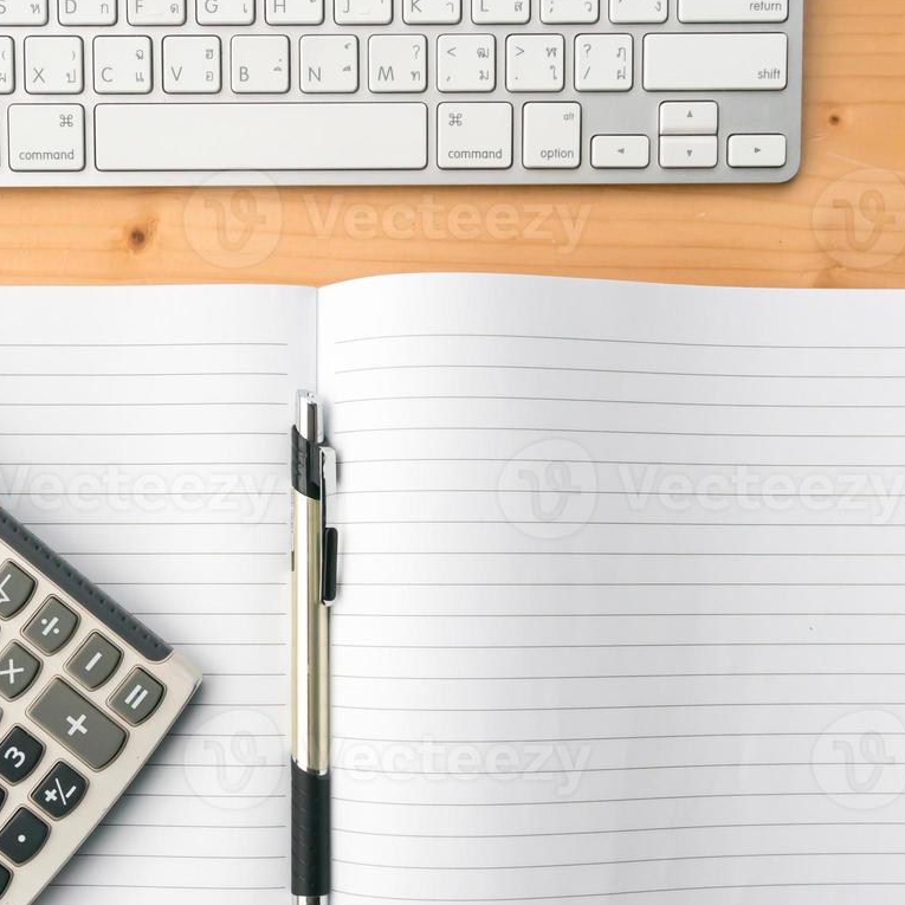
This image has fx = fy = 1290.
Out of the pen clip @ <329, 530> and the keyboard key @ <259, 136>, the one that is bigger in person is the keyboard key.
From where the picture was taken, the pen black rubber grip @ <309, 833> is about 13 inches away.
